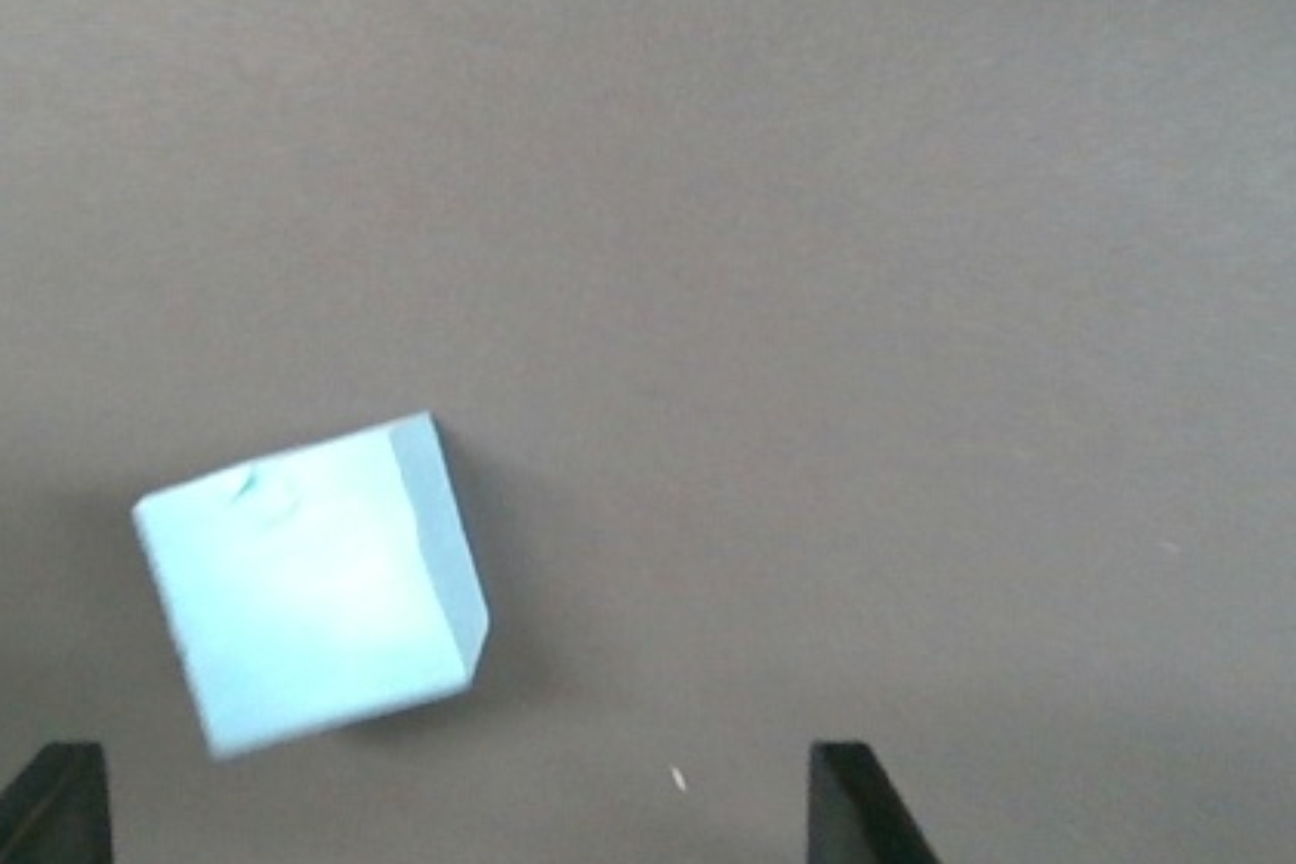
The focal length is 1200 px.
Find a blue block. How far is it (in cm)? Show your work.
Pixel: (310, 584)
Edge pixels: (280, 455), (355, 719)
Apparent span = sqrt((355 - 280)^2 + (719 - 455)^2) = 274 px
Physical span: about 5.5 cm
Distance from the camera = focal length * physical span / apparent span = 1200 * 5.5 / 274 = 24.1 cm
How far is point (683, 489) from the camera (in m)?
0.32
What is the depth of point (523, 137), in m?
0.31
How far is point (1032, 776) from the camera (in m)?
0.32
